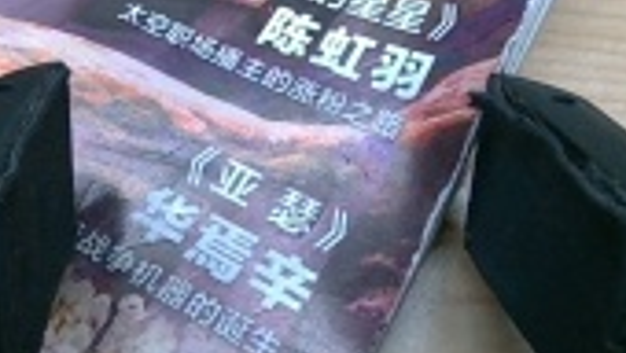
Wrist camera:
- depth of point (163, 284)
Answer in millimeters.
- 94 mm.
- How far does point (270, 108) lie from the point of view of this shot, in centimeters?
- 10.4 cm.
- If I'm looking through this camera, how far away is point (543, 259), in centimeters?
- 8.8 cm.
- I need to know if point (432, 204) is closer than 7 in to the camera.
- Yes.
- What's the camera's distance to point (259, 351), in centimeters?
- 9.1 cm.
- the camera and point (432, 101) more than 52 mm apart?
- Yes.
